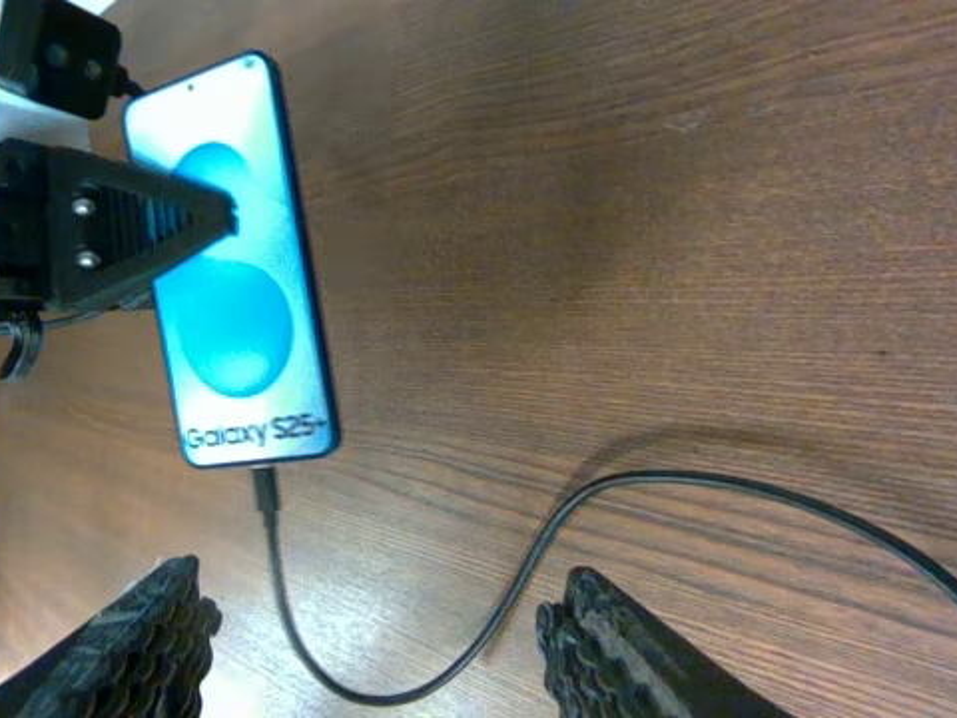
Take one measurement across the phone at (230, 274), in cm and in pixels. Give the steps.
Physical size: about 15.5 cm
Edge pixels: (196, 73), (263, 460)
Apparent size = sqrt((263 - 196)^2 + (460 - 73)^2) = 393 px
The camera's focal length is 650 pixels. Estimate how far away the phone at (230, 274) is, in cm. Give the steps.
Distance from the camera = focal length * physical size / apparent size = 650 * 15.5 / 393 = 25.6 cm
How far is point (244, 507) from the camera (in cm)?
44.0
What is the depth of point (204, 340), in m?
0.263
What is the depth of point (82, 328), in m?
0.662
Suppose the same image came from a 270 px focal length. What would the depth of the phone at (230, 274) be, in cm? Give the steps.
Distance from the camera = focal length * physical size / apparent size = 270 * 15.5 / 393 = 10.6 cm
